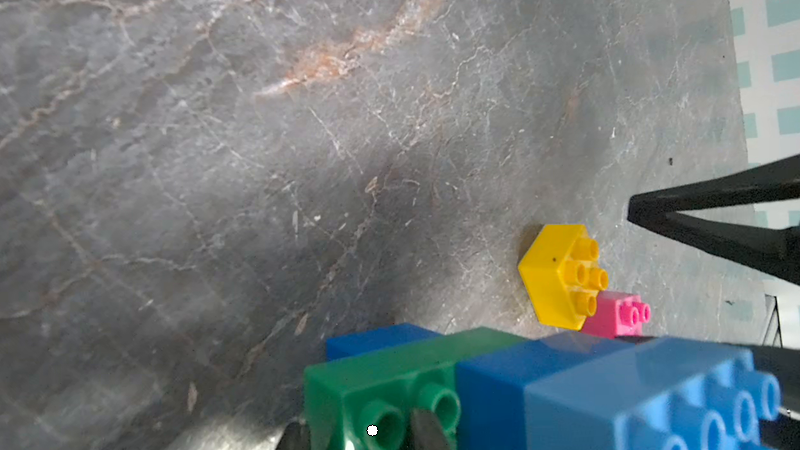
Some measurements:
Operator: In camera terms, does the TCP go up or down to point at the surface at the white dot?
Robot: up
